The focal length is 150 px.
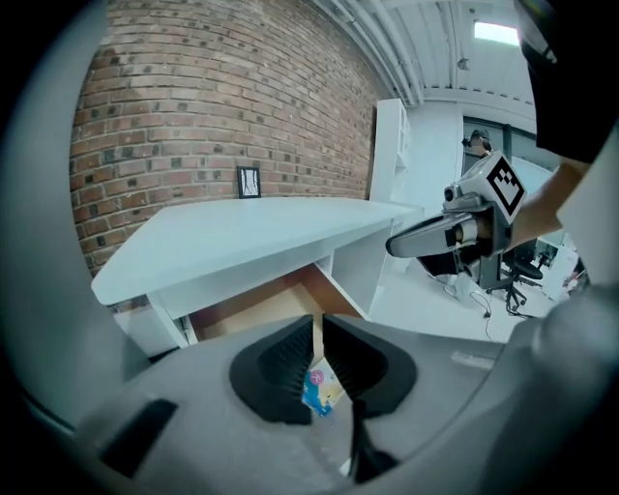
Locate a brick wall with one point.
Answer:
[194,107]

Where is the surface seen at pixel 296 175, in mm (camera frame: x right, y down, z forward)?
(-107, -434, 851)

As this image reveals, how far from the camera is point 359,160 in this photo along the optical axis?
4.371 ft

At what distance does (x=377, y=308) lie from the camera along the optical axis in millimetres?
1079

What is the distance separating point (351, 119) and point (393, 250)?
147.3 centimetres

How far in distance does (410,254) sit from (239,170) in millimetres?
718

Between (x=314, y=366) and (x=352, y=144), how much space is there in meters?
1.55

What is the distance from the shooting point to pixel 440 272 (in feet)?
0.60

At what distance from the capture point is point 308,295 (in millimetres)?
401

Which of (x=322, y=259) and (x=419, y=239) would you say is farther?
(x=322, y=259)

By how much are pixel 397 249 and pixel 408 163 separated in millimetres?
2563

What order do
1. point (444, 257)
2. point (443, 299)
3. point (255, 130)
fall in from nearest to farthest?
point (444, 257), point (255, 130), point (443, 299)

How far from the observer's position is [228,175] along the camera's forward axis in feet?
1.87

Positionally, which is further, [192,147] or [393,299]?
[393,299]

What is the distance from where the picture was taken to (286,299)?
369 mm

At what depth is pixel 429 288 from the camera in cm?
132.4

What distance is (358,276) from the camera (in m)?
0.92

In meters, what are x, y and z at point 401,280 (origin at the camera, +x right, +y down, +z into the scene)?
(0.949, 0.387, 1.408)
